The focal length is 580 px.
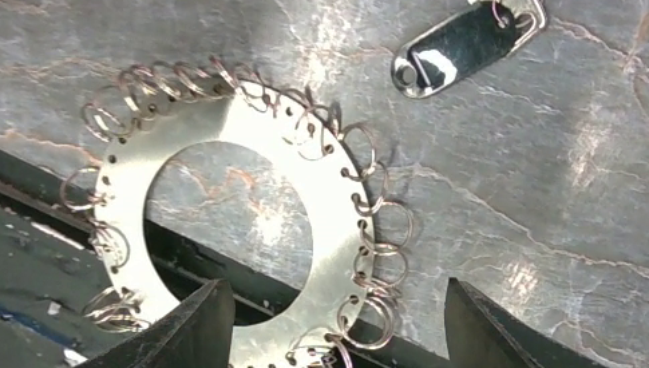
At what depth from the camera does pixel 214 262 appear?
0.277 m

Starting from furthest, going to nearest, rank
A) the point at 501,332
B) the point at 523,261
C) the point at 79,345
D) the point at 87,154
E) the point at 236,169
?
the point at 79,345, the point at 87,154, the point at 236,169, the point at 523,261, the point at 501,332

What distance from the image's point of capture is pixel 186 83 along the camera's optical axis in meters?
0.256

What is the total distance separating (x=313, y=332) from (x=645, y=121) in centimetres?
15.9

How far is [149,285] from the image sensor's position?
0.924 feet

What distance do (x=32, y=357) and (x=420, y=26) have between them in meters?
0.270

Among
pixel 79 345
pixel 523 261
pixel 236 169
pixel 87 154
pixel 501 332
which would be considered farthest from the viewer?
pixel 79 345

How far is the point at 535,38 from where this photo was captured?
8.22 inches

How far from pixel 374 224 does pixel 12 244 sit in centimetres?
19.8

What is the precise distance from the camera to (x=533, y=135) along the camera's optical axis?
8.50 inches

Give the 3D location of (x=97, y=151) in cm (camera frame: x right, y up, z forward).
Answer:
(-10.8, 1.5, 28.1)

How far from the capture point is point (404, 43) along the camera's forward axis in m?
0.224

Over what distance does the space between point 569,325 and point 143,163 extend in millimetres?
199

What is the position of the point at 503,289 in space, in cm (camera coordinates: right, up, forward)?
(7.4, -4.3, 23.1)

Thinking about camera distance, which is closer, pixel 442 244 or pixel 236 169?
pixel 442 244

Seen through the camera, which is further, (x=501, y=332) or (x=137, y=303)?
(x=137, y=303)

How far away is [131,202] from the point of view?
276 millimetres

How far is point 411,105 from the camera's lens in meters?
0.228

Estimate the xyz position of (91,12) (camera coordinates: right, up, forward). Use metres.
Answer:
(-0.103, 0.075, 0.265)

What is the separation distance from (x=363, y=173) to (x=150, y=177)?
10.1 cm

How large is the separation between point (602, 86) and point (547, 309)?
8.9 centimetres

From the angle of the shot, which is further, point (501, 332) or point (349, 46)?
point (349, 46)

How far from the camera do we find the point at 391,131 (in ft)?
0.764
